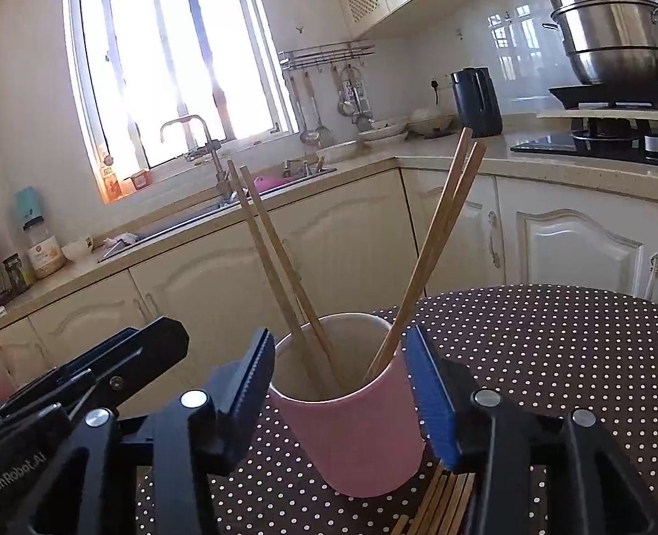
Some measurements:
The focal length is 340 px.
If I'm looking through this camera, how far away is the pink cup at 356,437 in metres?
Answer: 0.174 m.
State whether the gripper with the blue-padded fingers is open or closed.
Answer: It is open.
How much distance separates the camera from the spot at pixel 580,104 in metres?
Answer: 0.522 m.
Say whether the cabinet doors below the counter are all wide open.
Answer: No, they are shut.
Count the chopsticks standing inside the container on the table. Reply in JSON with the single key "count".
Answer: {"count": 4}
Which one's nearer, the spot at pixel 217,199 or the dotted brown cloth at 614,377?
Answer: The dotted brown cloth at 614,377.
